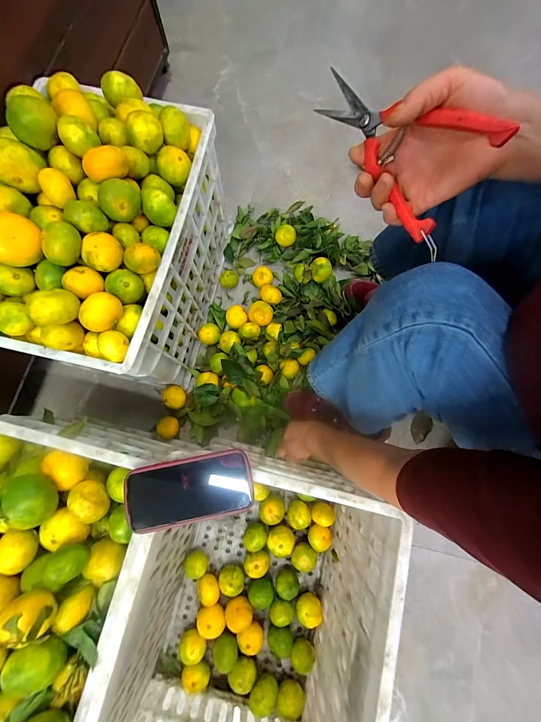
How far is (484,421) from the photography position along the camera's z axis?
0.307 metres

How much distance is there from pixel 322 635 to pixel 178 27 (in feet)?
5.478

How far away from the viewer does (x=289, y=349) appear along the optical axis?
2.254 ft

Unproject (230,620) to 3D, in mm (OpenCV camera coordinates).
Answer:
(-82, 525, 572)

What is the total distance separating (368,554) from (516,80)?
1.386m

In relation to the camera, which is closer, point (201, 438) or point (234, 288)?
point (201, 438)

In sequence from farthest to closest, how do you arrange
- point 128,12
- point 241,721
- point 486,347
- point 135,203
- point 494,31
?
point 494,31 > point 128,12 > point 241,721 > point 135,203 > point 486,347

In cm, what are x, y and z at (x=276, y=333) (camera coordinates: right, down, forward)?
(1.5, -6.8, 71.0)

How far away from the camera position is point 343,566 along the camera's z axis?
53.0cm

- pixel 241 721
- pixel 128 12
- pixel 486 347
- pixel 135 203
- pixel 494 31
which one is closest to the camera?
pixel 486 347

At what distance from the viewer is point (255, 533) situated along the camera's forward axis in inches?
23.60

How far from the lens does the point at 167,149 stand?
1.516ft

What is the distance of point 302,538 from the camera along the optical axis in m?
0.637

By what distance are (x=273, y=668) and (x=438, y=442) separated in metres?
0.596

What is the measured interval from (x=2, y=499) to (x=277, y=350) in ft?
1.710

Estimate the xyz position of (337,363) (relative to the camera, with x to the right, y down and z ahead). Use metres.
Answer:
(0.111, 0.004, 0.467)

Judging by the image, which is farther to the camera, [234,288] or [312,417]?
[234,288]

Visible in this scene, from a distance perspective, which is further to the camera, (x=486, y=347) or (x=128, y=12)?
(x=128, y=12)

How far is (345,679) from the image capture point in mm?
427

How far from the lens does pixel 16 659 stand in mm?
326

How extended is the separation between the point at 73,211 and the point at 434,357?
0.501m

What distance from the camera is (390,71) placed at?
2.850ft

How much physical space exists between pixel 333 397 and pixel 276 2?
132.0cm
